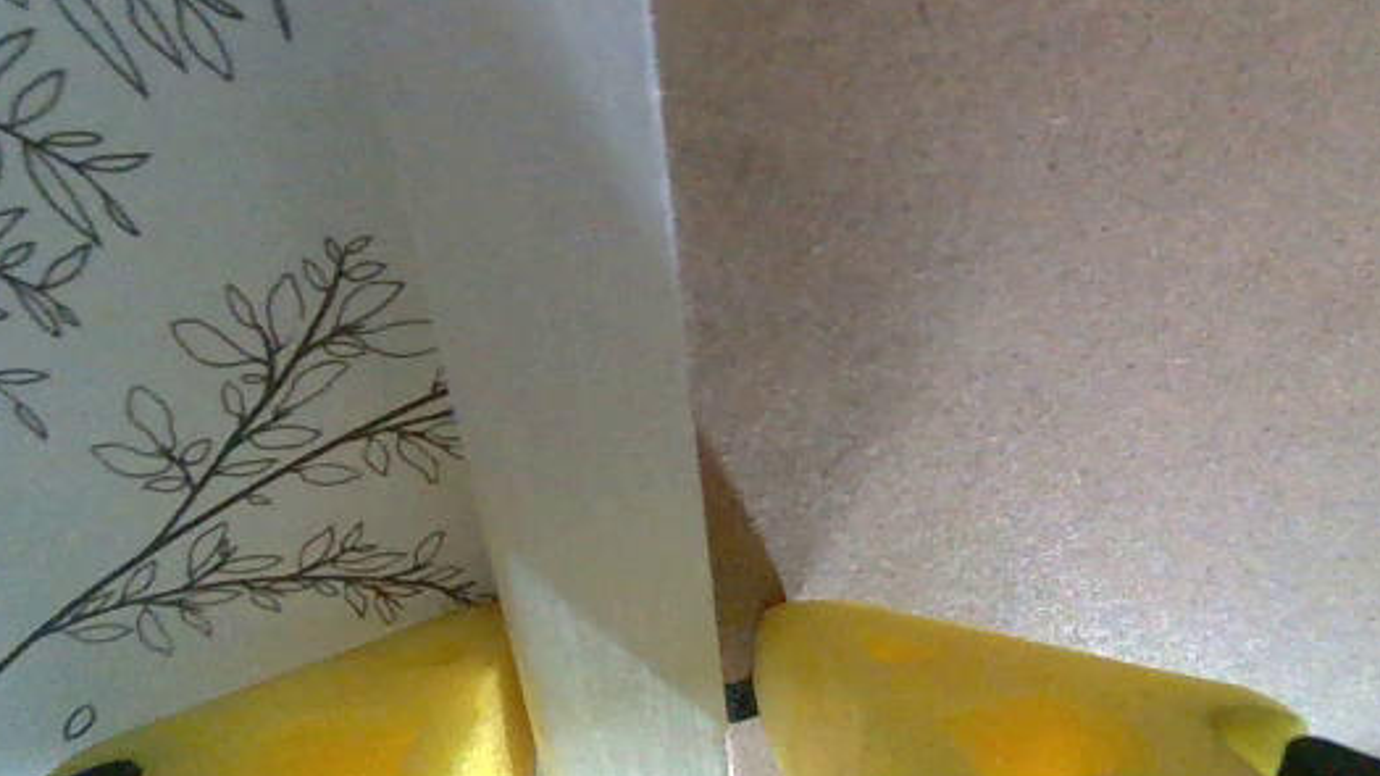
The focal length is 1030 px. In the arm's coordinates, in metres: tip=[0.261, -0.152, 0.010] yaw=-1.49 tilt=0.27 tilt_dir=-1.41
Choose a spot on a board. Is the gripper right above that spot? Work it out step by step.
Board: at (1105, 106)
Spot straight below the gripper: (709, 639)
Offset right in the picture ≈ 0.035 m
Offset up in the picture ≈ 0.046 m
Picture right, in the arm's axes = (cos(yaw), sin(yaw)) = (cos(-1.49), sin(-1.49)) = (0.081, -0.997)
Picture up, in the arm's axes = (-sin(yaw), cos(yaw)) = (0.997, 0.081)
Move = offset right × picture right + offset up × picture up = 0.035 × (0.081, -0.997) + 0.046 × (0.997, 0.081) = (0.049, -0.031) m
Target = tip + move = (0.261, -0.152) + (0.049, -0.031) = (0.310, -0.183) m
Length of the move = √(0.049² + (-0.031)²) = 0.058 m
Lined up (within 0.02 m)? 0.058 ≥ 0.02, so no
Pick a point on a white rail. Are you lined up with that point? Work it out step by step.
White rail: at (524, 159)
Spot straight below the gripper: (709, 639)
Offset right in the picture ≈ -0.013 m
Offset up in the picture ≈ 0.048 m
Picture right, in the arm's axes = (cos(yaw), sin(yaw)) = (cos(-1.49), sin(-1.49)) = (0.081, -0.997)
Picture up, in the arm's axes = (-sin(yaw), cos(yaw)) = (0.997, 0.081)
Move = offset right × picture right + offset up × picture up = -0.013 × (0.081, -0.997) + 0.048 × (0.997, 0.081) = (0.047, 0.017) m
Target = tip + move = (0.261, -0.152) + (0.047, 0.017) = (0.308, -0.135) m
Length of the move = √(0.047² + 0.017²) = 0.050 m
Lined up (within 0.02 m)? 0.050 ≥ 0.02, so no
